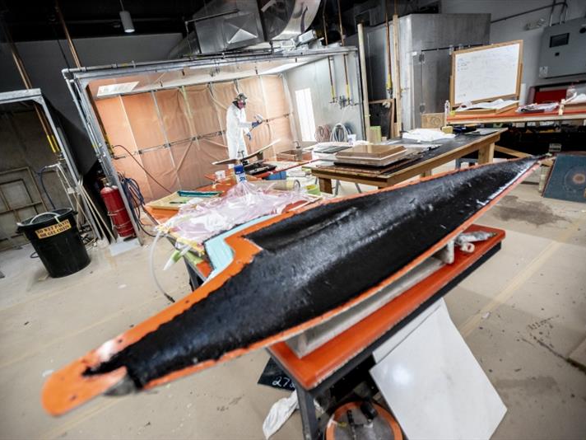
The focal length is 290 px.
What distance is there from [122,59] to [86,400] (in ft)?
23.2

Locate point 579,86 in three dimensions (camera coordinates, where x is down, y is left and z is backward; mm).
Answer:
(-2391, -5141, -5207)

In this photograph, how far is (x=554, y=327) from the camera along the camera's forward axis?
167 centimetres

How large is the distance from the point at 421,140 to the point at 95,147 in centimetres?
386

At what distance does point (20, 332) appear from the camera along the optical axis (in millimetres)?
2411

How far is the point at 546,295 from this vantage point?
6.24 feet

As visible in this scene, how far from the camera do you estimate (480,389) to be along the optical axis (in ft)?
4.14

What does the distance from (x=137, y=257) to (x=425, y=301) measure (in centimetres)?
353

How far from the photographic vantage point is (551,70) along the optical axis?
212 inches

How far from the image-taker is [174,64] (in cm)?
373

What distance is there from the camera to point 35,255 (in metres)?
4.11

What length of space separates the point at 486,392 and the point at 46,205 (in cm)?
630

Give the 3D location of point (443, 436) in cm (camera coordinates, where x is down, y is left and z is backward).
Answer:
(85, -59, -113)

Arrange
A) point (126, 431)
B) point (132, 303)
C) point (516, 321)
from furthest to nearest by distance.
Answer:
point (132, 303), point (516, 321), point (126, 431)

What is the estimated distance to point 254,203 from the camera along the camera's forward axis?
1.64m

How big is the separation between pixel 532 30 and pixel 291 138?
5572 mm

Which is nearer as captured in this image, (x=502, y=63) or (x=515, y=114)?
(x=515, y=114)

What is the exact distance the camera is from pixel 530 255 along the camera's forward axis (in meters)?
2.34

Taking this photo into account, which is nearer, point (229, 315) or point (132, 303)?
point (229, 315)

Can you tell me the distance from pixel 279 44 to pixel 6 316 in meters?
5.67

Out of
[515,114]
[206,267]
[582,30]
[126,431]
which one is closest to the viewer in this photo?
[206,267]

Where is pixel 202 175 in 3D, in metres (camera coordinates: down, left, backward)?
(-1.11, 2.25, -7.01)

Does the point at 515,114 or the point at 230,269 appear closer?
the point at 230,269
